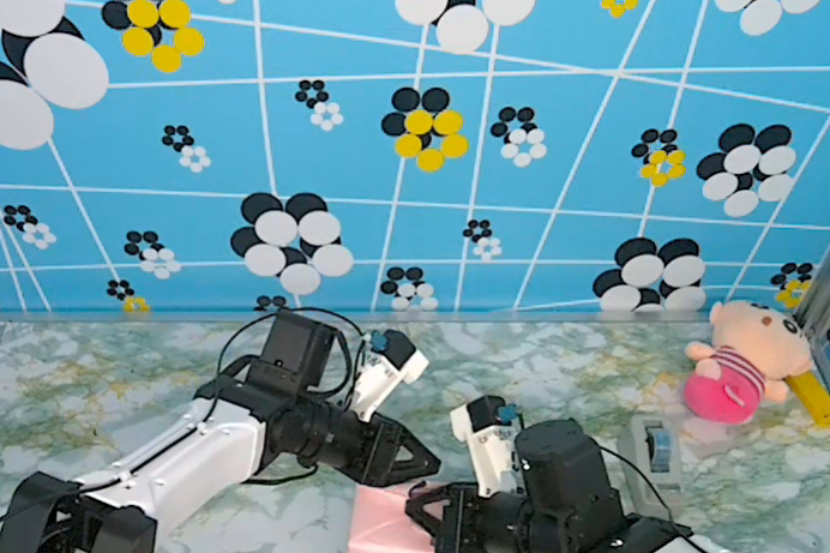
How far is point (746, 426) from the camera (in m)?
1.106
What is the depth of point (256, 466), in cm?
71.3
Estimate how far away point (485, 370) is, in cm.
117.2
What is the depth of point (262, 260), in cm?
120.1
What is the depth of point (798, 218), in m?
1.137
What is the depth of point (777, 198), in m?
1.121
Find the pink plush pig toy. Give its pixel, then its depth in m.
(752, 354), 1.095 m
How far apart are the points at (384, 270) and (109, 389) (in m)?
0.403
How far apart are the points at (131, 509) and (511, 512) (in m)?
0.357
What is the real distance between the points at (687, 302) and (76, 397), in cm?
85.3
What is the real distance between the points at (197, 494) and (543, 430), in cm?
29.3
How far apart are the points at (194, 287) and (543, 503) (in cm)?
68.1
